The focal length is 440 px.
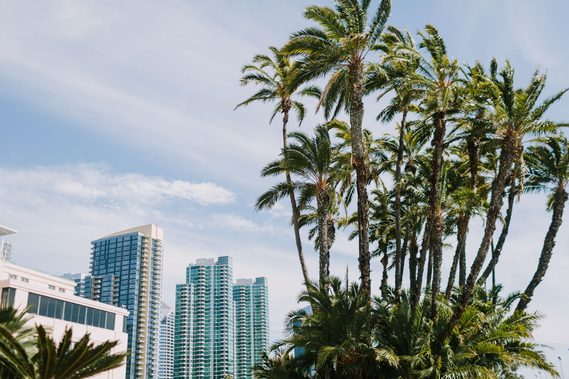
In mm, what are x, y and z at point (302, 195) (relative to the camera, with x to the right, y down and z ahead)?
(962, 311, 23338)

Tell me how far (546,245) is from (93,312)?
121 feet

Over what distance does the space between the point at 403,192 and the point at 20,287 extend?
28354 mm

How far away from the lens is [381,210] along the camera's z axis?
1122 inches

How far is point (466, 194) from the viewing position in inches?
747

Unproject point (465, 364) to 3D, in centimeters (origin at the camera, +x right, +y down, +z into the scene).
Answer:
(628, 607, 1549)

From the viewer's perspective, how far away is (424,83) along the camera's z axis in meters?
18.5

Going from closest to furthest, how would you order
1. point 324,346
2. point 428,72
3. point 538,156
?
point 324,346, point 428,72, point 538,156

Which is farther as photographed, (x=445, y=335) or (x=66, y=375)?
(x=445, y=335)

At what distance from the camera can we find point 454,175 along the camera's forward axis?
81.1ft

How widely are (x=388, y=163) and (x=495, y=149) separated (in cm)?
672

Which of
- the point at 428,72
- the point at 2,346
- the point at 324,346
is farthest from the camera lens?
the point at 428,72

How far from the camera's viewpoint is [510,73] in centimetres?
1781

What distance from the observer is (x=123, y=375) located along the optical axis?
4294 centimetres

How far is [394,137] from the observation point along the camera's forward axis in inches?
1022

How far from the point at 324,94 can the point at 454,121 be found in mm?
5826

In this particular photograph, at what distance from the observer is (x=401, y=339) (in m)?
16.6

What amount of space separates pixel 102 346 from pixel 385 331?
36.1 ft

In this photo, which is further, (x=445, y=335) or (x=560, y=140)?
(x=560, y=140)

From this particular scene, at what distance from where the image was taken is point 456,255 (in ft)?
71.6

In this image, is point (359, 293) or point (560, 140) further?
point (560, 140)

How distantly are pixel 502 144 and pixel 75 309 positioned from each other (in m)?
35.9

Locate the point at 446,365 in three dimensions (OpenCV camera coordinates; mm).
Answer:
(5539, 6032, 15255)
